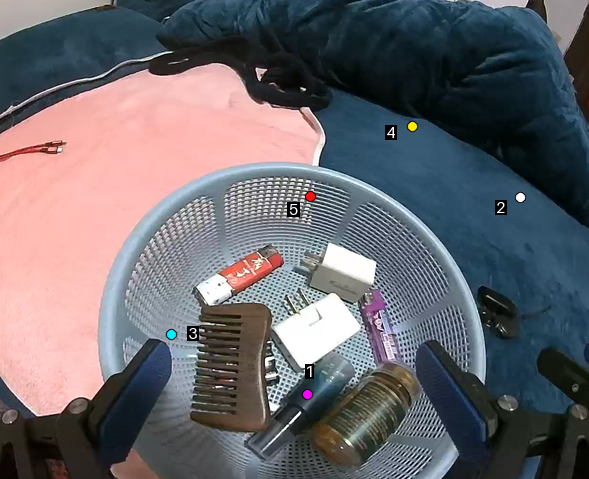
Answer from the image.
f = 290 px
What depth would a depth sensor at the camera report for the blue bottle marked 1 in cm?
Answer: 17.6
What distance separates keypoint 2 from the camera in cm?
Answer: 54.0
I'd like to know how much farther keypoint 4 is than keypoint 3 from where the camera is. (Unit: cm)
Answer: 41.4
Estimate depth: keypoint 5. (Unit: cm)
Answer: 25.1
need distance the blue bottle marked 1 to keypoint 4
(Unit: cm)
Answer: 62.1
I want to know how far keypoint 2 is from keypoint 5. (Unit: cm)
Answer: 60.1
